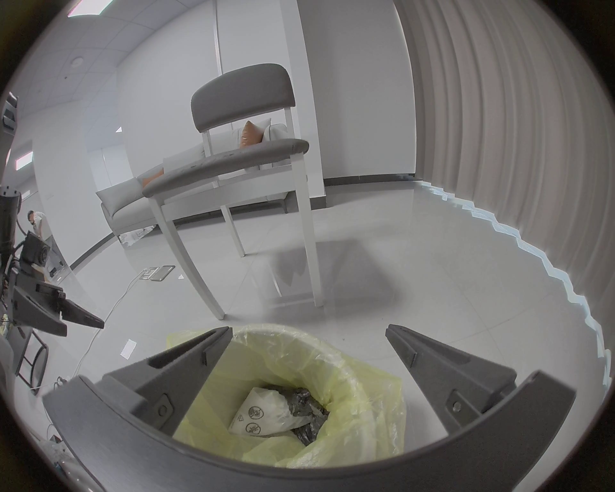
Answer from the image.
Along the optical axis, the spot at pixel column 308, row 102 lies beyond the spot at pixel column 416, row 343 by 78.8cm.
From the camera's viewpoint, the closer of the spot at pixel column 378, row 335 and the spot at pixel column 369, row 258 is the spot at pixel column 378, row 335.
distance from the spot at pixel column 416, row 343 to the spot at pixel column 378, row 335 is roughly 39.1cm
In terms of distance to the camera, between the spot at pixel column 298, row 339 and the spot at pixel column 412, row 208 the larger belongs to the spot at pixel column 412, row 208.
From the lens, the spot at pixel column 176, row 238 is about 34.9cm away.
